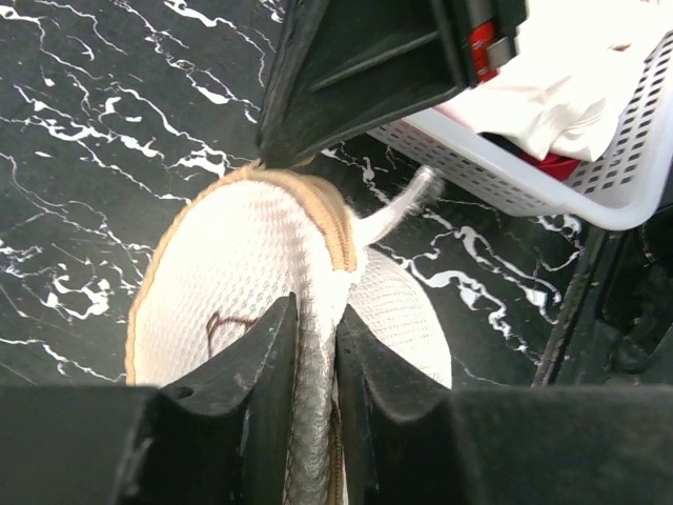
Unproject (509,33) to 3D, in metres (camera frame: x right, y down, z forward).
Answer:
(0.057, -0.072, 0.152)

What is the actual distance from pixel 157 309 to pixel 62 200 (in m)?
0.177

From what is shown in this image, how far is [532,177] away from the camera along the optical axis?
0.285 m

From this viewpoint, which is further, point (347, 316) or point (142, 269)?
point (142, 269)

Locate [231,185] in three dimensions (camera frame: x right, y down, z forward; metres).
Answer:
(-0.044, -0.028, 0.192)

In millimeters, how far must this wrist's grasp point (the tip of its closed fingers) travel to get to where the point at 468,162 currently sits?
219

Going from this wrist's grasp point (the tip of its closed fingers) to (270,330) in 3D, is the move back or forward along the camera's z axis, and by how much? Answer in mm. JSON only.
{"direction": "back", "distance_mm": 37}

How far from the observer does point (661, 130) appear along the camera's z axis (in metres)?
0.321

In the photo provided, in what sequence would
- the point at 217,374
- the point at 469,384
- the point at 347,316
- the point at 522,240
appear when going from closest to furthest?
1. the point at 217,374
2. the point at 347,316
3. the point at 469,384
4. the point at 522,240

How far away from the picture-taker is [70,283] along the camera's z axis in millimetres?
303

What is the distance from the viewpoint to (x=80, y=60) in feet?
1.128

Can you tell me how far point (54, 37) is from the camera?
1.126ft

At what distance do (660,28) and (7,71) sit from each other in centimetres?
50.2

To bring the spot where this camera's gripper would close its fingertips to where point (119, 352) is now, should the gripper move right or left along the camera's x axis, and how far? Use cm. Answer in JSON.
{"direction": "left", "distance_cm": 13.9}

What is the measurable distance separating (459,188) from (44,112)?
33.2 cm

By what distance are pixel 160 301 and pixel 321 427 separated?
114mm

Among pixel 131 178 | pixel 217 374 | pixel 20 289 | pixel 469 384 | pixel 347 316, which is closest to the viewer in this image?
pixel 217 374

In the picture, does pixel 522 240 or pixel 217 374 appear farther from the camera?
pixel 522 240

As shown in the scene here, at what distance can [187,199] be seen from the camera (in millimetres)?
336

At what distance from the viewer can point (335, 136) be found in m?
0.177

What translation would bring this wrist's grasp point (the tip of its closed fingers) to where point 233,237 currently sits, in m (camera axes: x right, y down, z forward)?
(-0.034, -0.026, 0.032)

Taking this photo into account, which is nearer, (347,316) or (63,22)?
(347,316)

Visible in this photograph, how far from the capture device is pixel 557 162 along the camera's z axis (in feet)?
1.142

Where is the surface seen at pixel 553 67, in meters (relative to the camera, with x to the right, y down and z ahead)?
(0.142, -0.121, 0.301)

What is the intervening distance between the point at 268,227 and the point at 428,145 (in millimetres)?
204

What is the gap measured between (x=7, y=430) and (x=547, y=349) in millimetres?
402

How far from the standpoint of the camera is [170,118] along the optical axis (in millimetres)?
349
